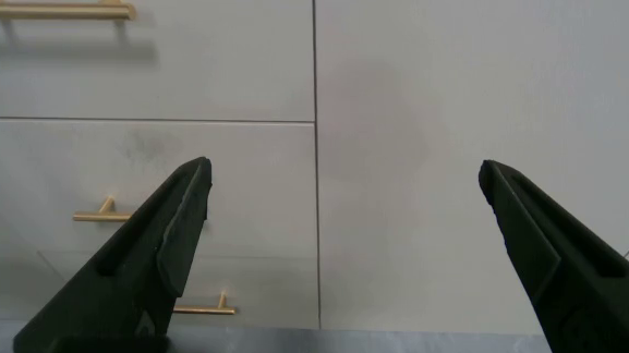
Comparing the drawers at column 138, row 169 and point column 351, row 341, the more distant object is point column 351, row 341.
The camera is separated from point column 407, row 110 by 36.5 cm.
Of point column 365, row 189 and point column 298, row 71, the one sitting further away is point column 365, row 189.
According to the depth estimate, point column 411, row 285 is 58.9 cm from the camera.
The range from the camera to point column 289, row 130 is 38.1 cm.
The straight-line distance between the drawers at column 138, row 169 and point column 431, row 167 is 34.3 cm.
